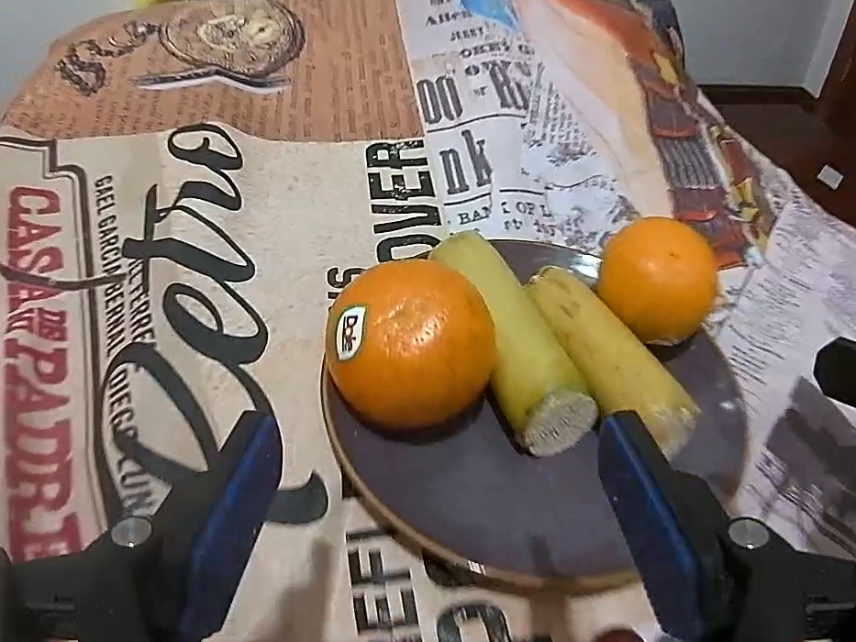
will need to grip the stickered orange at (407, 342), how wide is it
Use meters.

I'd say 0.064 m.

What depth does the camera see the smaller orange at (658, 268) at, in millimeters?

It's roughly 251 mm from the lens.

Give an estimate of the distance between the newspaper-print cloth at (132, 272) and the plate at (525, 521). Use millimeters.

Around 235 mm.

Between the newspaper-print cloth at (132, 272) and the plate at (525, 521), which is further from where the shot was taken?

The newspaper-print cloth is the farther one.

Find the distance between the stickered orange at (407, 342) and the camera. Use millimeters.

It's 200 mm away.

